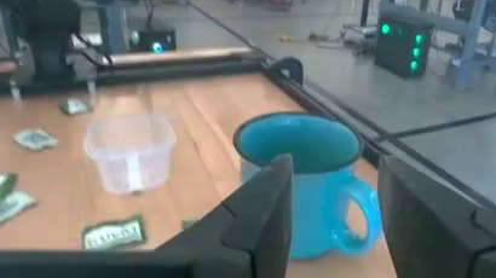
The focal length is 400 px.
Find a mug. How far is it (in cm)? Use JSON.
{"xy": [322, 144], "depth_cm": 38.2}
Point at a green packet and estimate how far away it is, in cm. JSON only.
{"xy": [119, 233], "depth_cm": 35.3}
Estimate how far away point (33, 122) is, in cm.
54.8
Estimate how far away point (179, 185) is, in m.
0.432
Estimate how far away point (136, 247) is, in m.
0.340
